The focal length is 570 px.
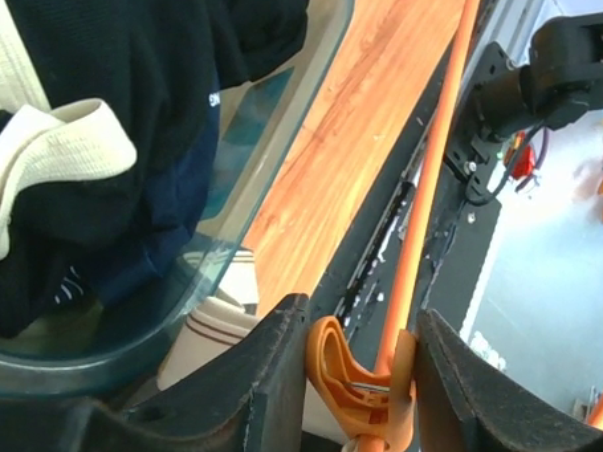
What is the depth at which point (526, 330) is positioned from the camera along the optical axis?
1.901ft

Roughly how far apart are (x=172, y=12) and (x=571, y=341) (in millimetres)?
559

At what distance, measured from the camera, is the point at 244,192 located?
31.2 cm

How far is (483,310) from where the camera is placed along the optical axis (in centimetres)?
54.0

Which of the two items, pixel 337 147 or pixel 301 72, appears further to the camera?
pixel 337 147

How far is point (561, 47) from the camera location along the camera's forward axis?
0.496 meters

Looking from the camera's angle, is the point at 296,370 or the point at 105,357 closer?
the point at 296,370

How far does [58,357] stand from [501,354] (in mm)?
426

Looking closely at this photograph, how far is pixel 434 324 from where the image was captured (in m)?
0.120

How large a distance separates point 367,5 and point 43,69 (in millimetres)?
357

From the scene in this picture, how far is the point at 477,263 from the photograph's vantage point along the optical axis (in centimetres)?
55.2

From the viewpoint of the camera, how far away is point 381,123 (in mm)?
513

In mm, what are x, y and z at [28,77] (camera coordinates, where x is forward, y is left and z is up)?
(257, 115, 63)

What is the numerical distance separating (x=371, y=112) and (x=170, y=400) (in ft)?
1.486

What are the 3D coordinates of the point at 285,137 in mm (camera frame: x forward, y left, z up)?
(337, 8, 51)

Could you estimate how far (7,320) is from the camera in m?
0.250

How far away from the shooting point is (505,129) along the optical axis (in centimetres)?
58.1

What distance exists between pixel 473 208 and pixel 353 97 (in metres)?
0.173

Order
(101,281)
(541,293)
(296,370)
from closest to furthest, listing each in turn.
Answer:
(296,370) < (101,281) < (541,293)

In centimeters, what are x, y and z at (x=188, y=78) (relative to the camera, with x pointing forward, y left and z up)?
(30.1, 5.6, 7.5)

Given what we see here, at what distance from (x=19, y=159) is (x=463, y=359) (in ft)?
0.660

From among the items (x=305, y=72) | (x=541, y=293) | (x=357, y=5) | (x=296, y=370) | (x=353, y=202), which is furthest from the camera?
(x=541, y=293)

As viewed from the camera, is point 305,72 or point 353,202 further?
point 353,202
